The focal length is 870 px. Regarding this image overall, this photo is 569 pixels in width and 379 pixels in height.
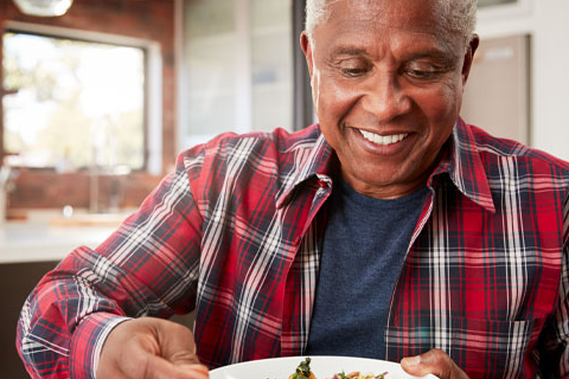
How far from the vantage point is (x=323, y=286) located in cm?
139

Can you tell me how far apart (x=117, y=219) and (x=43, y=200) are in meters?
1.77

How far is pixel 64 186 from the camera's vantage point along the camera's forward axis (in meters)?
6.48

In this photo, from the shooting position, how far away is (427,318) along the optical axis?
1.33m

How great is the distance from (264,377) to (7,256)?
2.00 m

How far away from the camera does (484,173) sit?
1394mm

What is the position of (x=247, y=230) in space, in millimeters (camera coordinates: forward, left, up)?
(1440, 62, -68)

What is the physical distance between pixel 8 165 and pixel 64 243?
3323 millimetres

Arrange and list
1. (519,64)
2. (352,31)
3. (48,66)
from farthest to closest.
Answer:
(48,66)
(519,64)
(352,31)

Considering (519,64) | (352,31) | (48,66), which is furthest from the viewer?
(48,66)

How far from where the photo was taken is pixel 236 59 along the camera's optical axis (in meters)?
6.62

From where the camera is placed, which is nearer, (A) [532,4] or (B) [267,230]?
(B) [267,230]

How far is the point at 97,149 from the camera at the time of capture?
6504 millimetres

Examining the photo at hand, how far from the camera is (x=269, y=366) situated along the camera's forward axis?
1131 millimetres

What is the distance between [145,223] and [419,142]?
1.52 feet

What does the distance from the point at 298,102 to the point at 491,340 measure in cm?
166

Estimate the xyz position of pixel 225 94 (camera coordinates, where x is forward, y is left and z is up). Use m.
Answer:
(6.74, 0.45, 0.74)

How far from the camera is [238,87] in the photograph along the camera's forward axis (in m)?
6.60

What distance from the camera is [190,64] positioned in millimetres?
7032

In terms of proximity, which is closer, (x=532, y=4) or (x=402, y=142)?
(x=402, y=142)

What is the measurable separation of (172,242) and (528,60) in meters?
3.35

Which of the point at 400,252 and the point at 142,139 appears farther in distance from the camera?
the point at 142,139

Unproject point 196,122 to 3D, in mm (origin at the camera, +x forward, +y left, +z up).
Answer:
(6997, 708, 537)
